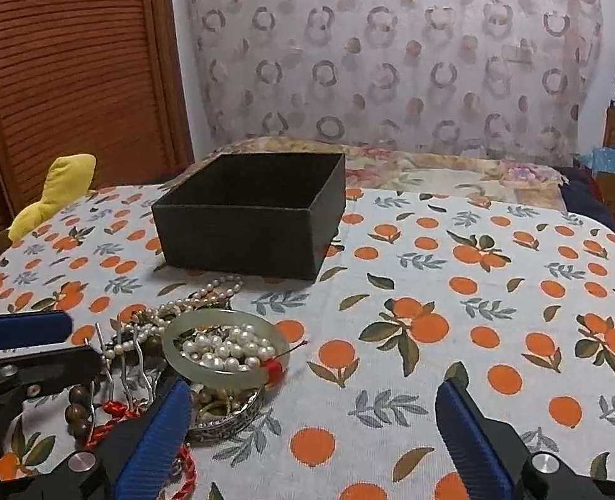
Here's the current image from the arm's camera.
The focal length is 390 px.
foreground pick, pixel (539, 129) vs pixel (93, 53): pixel (93, 53)
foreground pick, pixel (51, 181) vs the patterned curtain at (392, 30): pixel (51, 181)
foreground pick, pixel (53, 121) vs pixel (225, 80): pixel (53, 121)
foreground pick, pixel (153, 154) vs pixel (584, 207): pixel (584, 207)
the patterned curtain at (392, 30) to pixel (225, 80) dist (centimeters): 100.8
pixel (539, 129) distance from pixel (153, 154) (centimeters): 188.8
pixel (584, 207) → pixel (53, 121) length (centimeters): 154.8
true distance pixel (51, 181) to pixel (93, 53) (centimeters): 61.1
